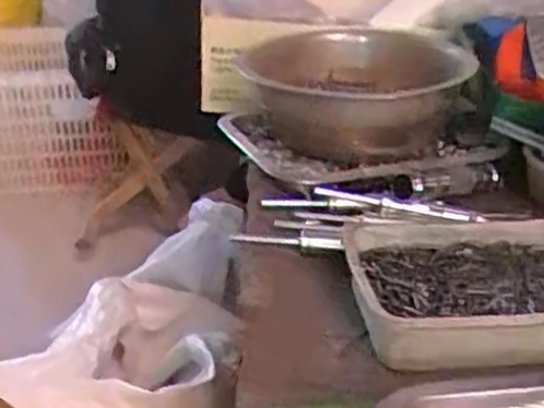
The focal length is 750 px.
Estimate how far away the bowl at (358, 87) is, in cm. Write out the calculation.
Edges: (242, 76), (479, 64)
Physical size ≈ 23.7 cm
Size in the image = √((479 - 242)² + (76 - 64)²) = 237 px
Depth = focal length × physical size / size in the image = 750 × 23.7 / 237 = 75.0 cm
